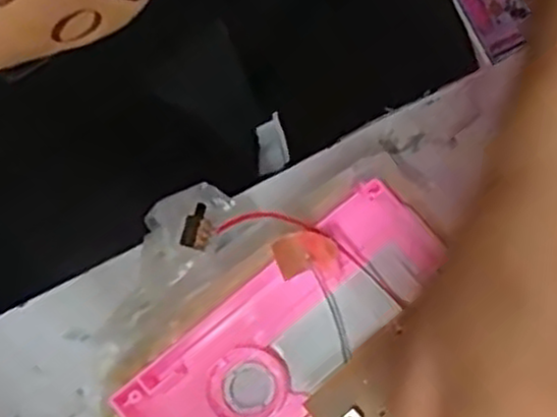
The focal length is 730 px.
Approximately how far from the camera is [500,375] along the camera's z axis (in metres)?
0.152

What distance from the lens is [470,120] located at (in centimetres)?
33.0

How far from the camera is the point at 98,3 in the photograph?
28.7cm

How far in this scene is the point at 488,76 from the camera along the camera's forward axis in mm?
327

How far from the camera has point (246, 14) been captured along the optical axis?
40.5 cm

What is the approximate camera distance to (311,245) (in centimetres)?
28.8

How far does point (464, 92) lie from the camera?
0.333 meters

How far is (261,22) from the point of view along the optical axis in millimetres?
409

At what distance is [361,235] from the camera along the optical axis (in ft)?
0.990

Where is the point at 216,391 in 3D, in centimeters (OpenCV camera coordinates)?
(-2.2, 7.2, 30.2)
